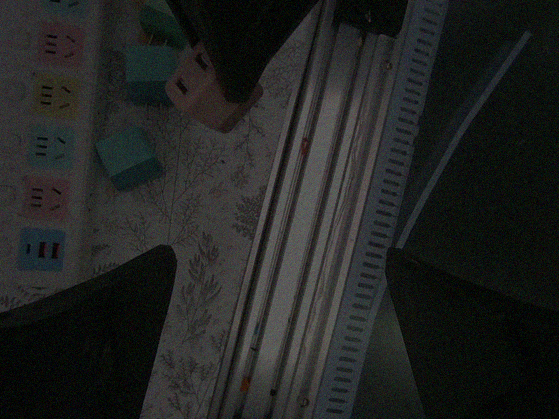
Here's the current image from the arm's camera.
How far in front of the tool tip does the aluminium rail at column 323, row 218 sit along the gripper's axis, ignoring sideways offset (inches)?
That'd be 5.3 inches.
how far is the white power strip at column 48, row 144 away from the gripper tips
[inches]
About 9.3 inches straight-line.
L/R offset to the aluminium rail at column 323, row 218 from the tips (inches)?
1.8 inches right, approximately.
